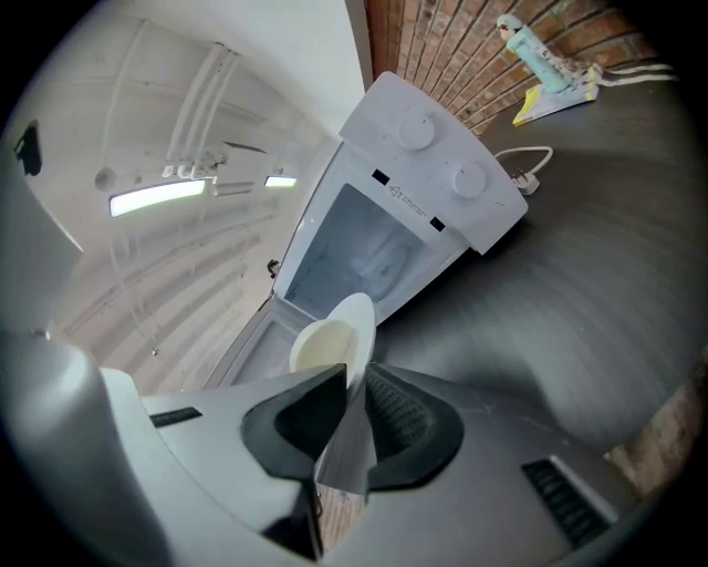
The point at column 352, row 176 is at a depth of 0.208 m.
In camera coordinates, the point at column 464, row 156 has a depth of 0.141 m.
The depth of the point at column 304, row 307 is 0.383 m.
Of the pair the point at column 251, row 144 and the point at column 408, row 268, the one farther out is the point at column 251, row 144.
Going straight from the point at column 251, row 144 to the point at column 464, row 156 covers 3.472 m.
